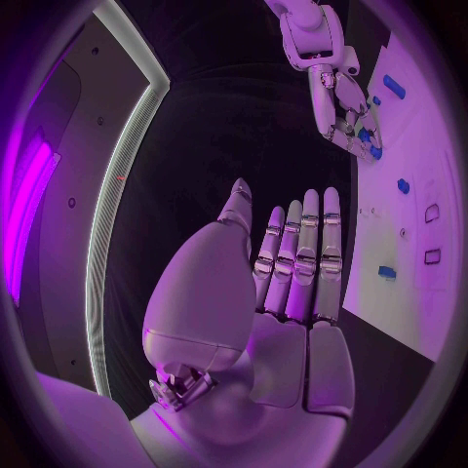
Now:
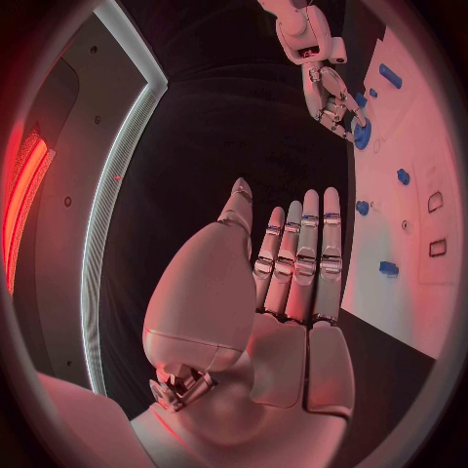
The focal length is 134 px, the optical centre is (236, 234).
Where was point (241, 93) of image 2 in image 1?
[244, 93]
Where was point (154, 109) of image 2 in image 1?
[157, 109]
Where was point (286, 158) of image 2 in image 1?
[289, 159]
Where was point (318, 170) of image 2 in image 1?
[321, 171]
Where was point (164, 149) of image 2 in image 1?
[167, 150]
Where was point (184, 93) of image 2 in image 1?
[187, 93]
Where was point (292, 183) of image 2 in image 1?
[295, 185]
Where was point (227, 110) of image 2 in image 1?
[230, 111]
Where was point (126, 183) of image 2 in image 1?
[129, 184]
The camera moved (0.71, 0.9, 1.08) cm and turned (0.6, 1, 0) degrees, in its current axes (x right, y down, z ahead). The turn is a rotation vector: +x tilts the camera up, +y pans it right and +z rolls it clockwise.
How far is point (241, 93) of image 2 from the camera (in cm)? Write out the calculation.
Same point in image 1: (244, 93)
Lens distortion: small
Without the rotation = (244, 93) rotated by (-0.6, -1, 0) degrees = (242, 96)
Parallax in y = 96 − 93 = 3 px, too small to triangulate
Depth by eye ≈ 74.2 cm
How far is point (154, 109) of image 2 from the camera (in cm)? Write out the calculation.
Same point in image 1: (157, 109)
Lens distortion: too large to triangulate
Depth by eye ≈ 99.7 cm
